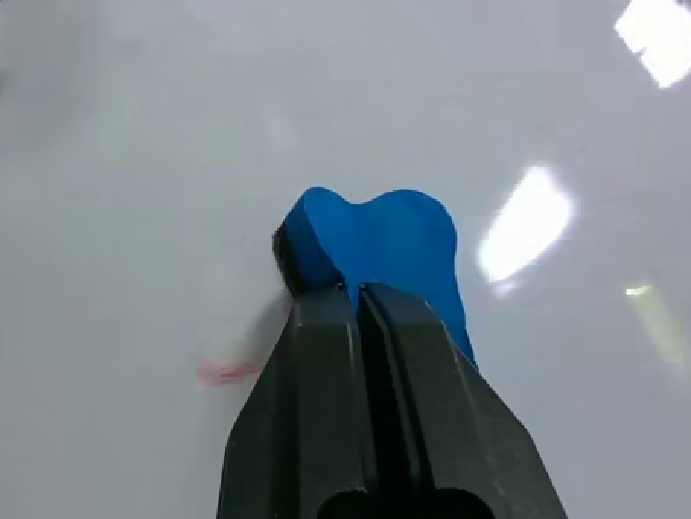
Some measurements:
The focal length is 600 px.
### What depth would a depth sensor at the camera report for the point at (337, 477)? Report lengths in centimeters.
Roughly 6.0 centimetres

### Quick one: the point at (376, 369) nearer the lens than the drawings at (221, 370)? True or false?
True

### Out of the point at (257, 433) and the point at (347, 232), which is closer in?
The point at (257, 433)

